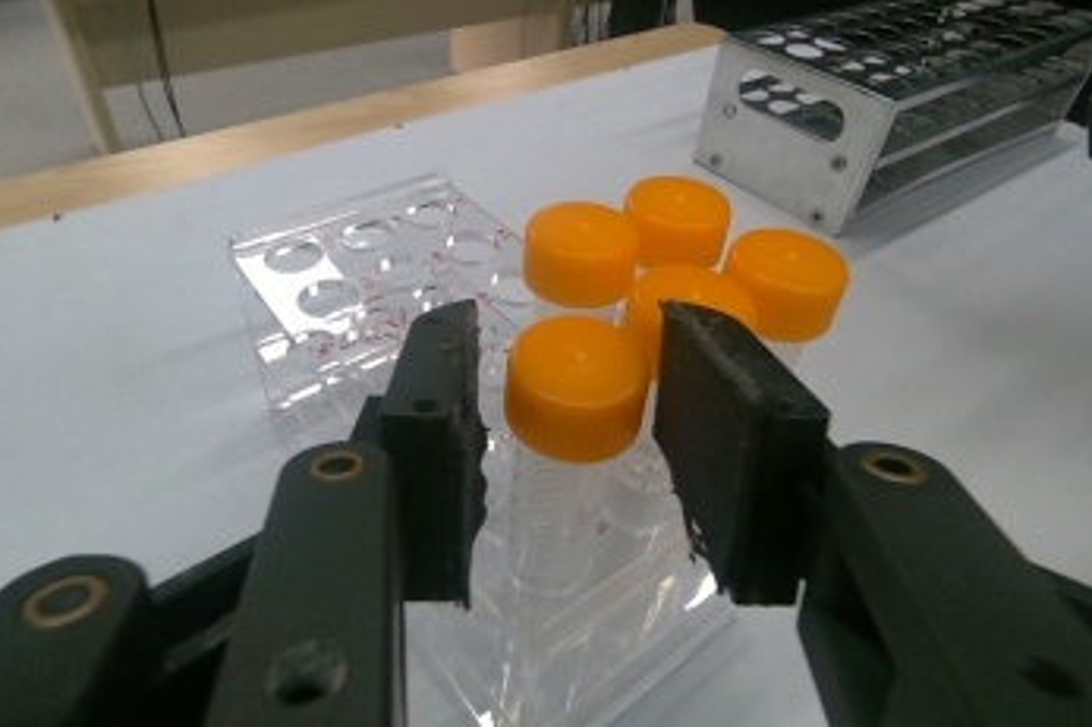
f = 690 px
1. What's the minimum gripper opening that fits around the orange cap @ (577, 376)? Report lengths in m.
I'd say 0.017 m.
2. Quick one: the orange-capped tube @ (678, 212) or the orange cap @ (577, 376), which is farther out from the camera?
The orange-capped tube is the farther one.
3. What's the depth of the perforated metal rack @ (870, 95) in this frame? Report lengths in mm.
I'd say 311 mm.
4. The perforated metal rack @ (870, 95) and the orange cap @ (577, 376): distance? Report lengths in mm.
Just about 302 mm.
